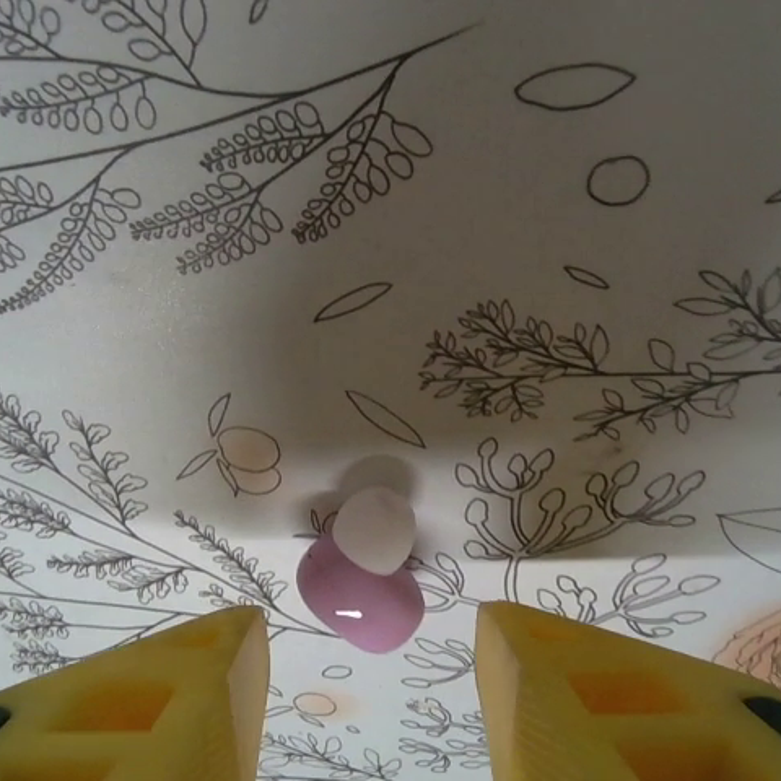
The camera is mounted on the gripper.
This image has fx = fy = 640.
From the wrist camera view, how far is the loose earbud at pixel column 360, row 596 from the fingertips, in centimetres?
0.6 cm, roughly.

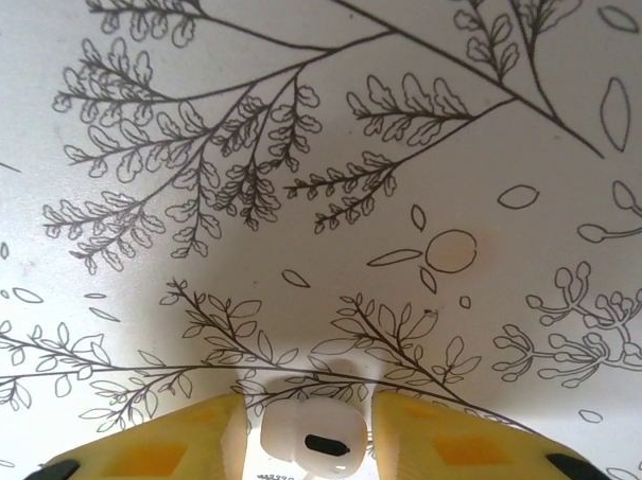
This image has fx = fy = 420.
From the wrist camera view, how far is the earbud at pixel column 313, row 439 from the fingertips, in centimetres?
0.9 cm, roughly.

